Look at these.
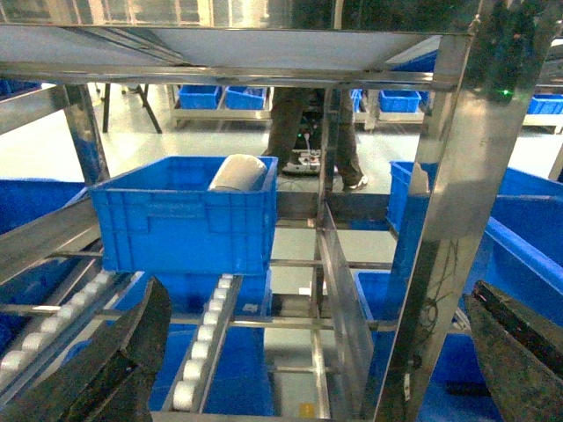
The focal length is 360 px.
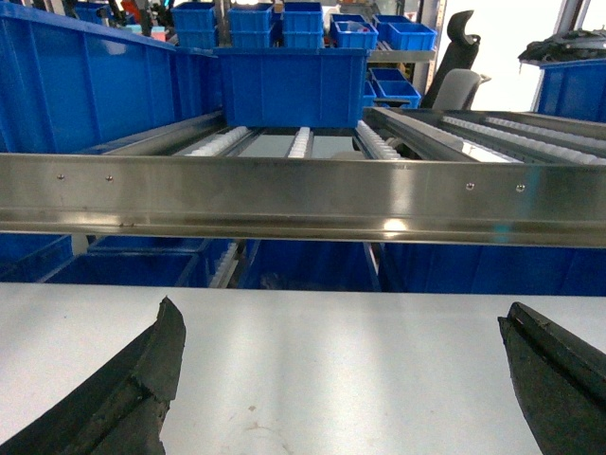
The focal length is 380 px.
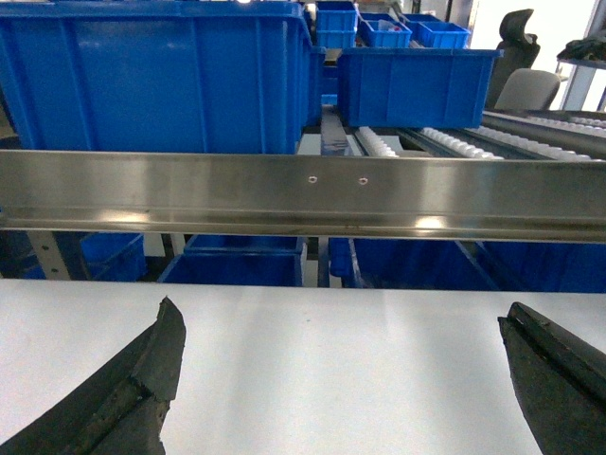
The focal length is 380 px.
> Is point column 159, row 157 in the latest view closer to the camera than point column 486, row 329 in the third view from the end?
nope
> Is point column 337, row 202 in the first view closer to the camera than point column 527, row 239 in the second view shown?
nope
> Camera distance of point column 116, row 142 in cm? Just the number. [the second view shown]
53.0
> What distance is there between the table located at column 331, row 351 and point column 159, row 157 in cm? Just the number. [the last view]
28.9
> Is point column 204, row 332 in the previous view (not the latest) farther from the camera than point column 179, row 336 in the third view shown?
yep
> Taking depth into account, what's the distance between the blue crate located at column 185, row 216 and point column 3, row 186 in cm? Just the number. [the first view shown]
85.1
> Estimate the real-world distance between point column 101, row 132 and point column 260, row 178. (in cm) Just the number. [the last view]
18.6
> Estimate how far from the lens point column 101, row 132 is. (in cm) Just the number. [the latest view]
42.8
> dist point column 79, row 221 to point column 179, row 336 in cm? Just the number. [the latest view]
45.1
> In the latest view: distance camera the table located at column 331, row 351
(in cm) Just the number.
42.4
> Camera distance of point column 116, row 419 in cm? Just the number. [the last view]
6.8
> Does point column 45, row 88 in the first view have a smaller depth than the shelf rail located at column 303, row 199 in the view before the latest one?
nope
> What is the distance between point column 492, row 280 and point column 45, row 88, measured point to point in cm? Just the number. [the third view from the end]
99.3
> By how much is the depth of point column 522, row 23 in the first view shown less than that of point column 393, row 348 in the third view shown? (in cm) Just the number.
26.9
